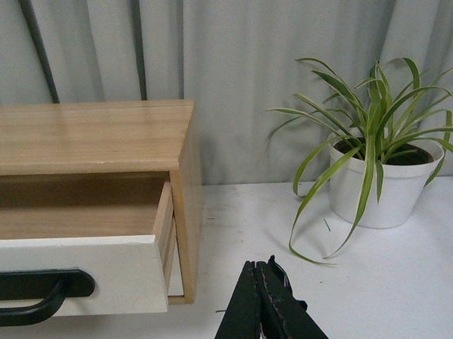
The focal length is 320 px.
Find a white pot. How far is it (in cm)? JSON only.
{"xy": [403, 180], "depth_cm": 49.1}
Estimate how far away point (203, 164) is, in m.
0.69
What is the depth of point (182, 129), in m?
0.40
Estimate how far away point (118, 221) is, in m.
0.37
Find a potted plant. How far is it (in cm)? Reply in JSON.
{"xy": [362, 179], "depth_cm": 46.6}
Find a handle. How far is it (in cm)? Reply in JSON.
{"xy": [19, 316], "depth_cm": 21.4}
